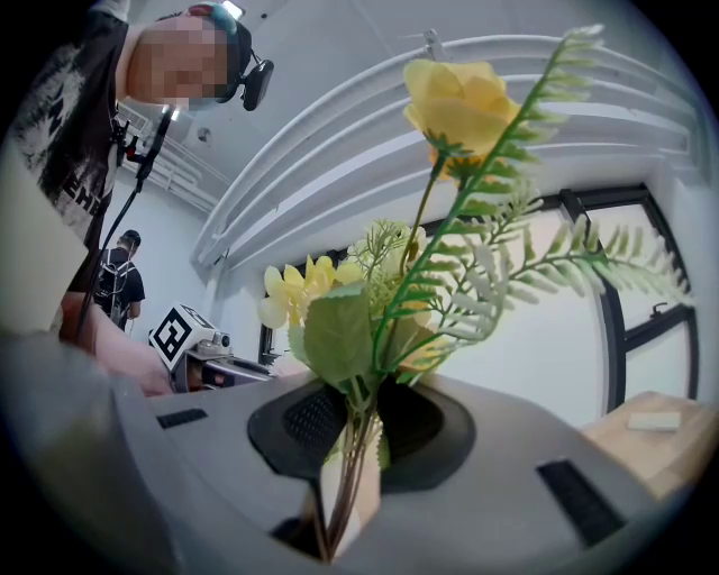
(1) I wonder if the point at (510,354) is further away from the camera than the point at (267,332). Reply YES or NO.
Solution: NO
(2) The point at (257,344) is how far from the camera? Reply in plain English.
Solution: The range from the camera to the point at (257,344) is 1.50 m.
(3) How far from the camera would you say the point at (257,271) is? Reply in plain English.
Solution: The point at (257,271) has a depth from the camera of 1.64 m.
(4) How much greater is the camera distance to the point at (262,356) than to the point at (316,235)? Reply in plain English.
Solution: Taking the point at (316,235) as the reference, the point at (262,356) is farther away by 0.39 m.
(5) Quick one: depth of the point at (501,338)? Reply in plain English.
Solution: From the viewpoint of this photo, the point at (501,338) is 0.67 m away.
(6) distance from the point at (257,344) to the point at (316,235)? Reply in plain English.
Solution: The straight-line distance between the point at (257,344) and the point at (316,235) is 1.26 m.
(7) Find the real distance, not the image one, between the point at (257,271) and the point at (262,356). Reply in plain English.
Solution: In the real scene, the point at (257,271) and the point at (262,356) are separated by 0.88 m, point to point.
